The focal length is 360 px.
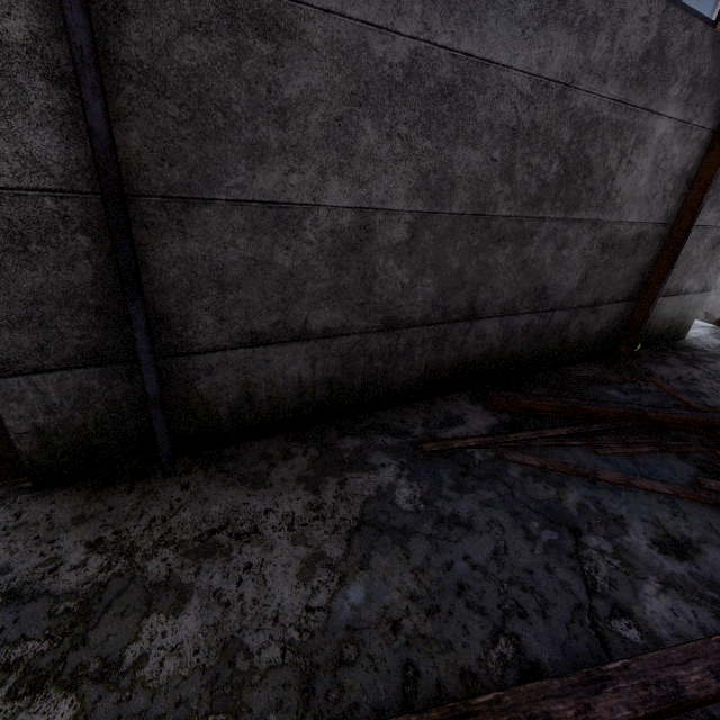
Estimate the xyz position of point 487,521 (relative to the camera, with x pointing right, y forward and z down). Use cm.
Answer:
(121, 340, 152)

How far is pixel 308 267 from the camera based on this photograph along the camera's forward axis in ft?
11.4

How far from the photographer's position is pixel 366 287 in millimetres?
3879

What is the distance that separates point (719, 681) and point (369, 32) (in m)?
5.09

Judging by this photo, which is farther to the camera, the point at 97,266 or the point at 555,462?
the point at 555,462

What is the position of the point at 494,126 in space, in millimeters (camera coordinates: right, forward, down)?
(1390, 3723, -2414)

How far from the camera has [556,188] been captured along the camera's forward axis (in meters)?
4.50

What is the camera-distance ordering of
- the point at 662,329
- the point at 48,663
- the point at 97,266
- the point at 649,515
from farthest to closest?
the point at 662,329
the point at 649,515
the point at 97,266
the point at 48,663

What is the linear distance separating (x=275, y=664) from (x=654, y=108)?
718 cm

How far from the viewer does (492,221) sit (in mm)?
4266

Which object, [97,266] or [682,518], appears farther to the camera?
[682,518]

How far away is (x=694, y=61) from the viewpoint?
4.62 meters

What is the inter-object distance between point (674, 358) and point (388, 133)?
25.5 feet

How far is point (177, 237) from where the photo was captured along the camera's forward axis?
287cm

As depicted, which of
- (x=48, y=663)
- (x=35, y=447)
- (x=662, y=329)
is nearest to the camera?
(x=48, y=663)

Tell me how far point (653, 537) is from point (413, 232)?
3779 mm

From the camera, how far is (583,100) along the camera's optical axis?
4.09 m

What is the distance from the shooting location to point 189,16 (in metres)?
2.35

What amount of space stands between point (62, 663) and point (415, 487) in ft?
9.41

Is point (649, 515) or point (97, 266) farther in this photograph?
point (649, 515)

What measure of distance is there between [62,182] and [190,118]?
0.97 meters

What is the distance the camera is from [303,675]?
224 cm

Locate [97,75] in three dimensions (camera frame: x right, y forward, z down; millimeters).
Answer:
(-1536, 2105, -1661)
